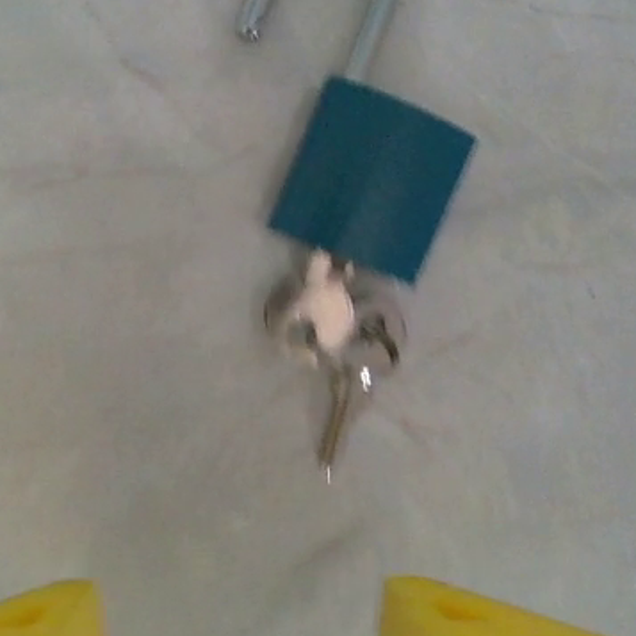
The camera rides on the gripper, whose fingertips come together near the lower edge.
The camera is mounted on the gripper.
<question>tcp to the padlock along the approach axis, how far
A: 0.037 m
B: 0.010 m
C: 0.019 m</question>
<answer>A</answer>
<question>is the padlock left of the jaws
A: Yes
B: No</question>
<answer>B</answer>
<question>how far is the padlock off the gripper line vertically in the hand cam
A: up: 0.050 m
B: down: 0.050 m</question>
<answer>A</answer>
